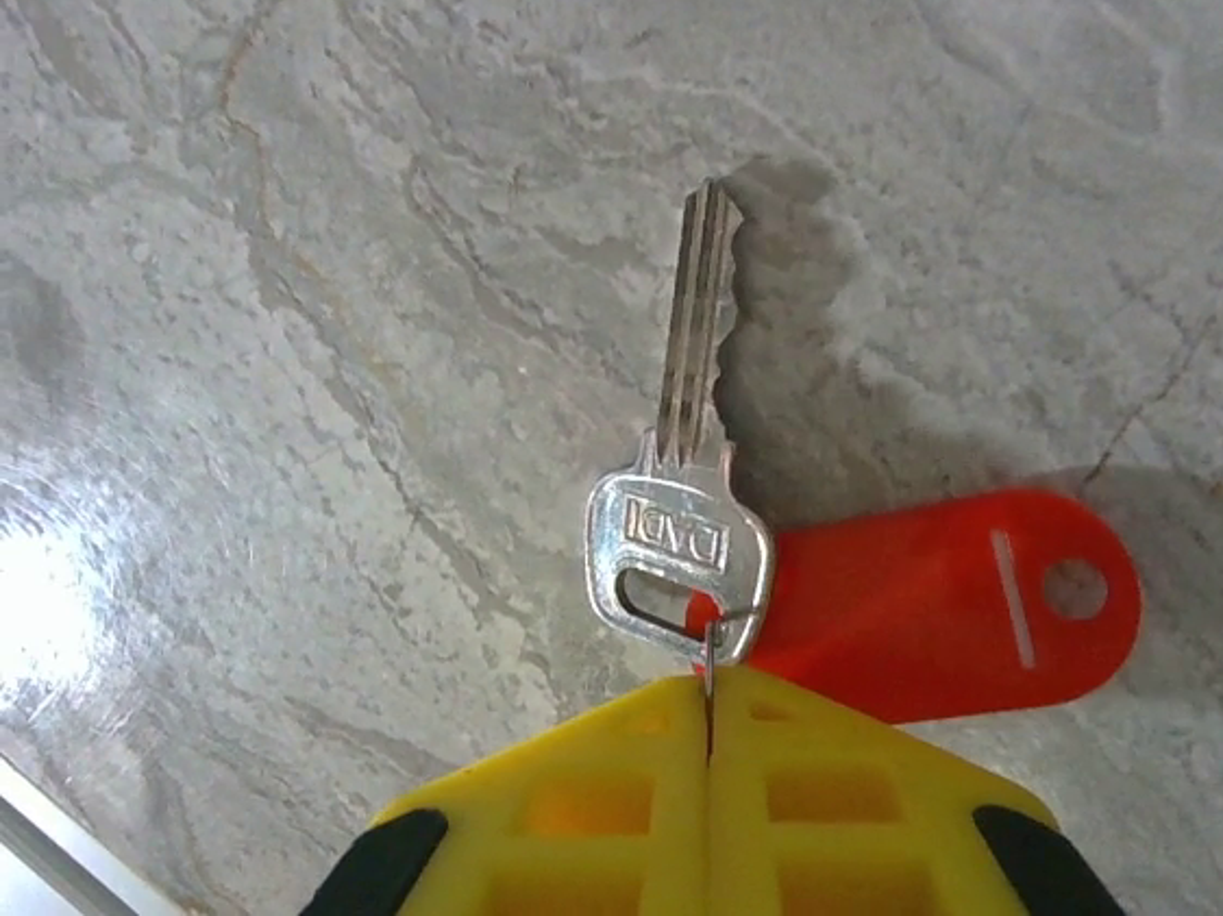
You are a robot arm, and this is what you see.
For the red tag, the stationary target, which direction must the silver key be moved horizontally in the image?
[A] left [B] right
-> B
Is the red tag wider than what fits between fingers that open to 5 centimeters?
[A] No [B] Yes
-> A
